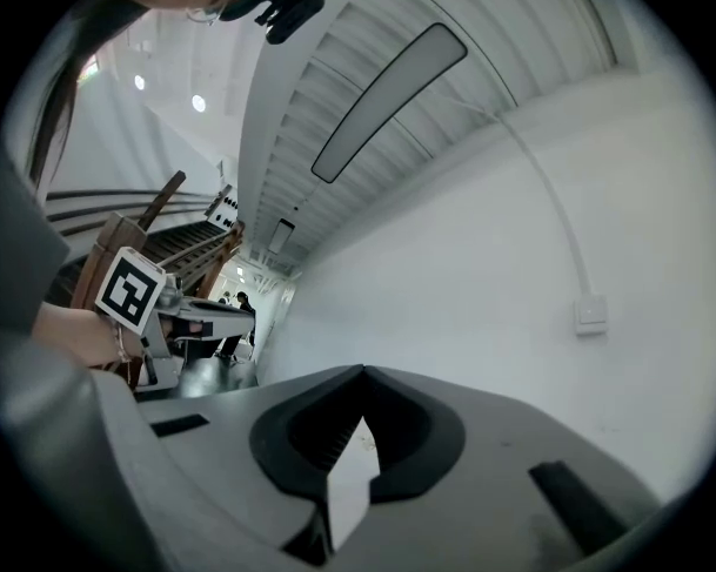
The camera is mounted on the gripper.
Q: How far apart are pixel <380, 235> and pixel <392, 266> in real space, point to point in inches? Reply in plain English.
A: They're about 15.2 inches apart.
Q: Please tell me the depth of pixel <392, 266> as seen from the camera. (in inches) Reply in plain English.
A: I'd say 40.1 inches.
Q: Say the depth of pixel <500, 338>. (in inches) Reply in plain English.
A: Its depth is about 16.9 inches.
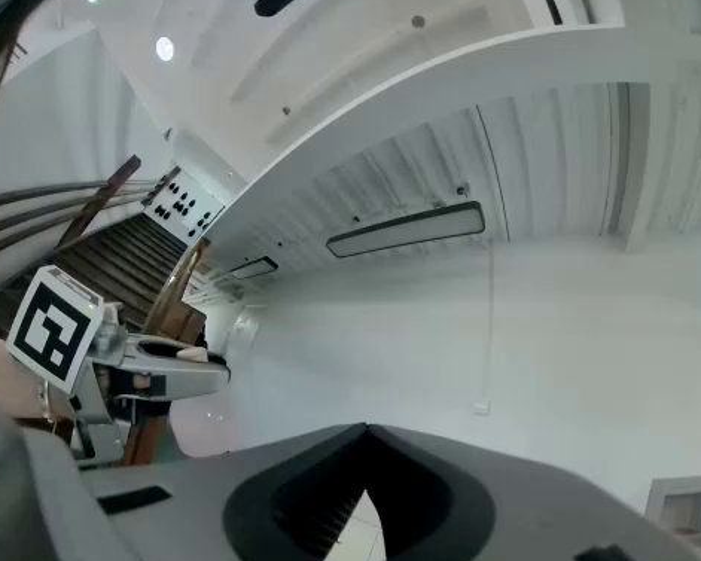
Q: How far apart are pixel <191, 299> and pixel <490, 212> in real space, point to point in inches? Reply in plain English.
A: They're about 265.9 inches apart.
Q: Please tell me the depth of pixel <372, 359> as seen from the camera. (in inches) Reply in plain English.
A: I'd say 66.5 inches.
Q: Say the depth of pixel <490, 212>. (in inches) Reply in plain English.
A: Its depth is about 56.7 inches.
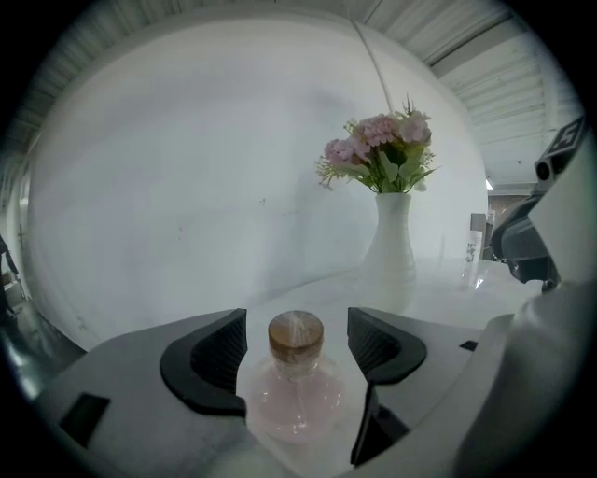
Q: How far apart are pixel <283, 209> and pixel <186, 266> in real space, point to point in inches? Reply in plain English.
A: They're about 13.8 inches apart.
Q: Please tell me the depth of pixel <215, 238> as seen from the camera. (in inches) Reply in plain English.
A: I'd say 14.7 inches.
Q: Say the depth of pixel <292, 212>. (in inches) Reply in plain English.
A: Its depth is about 16.1 inches.
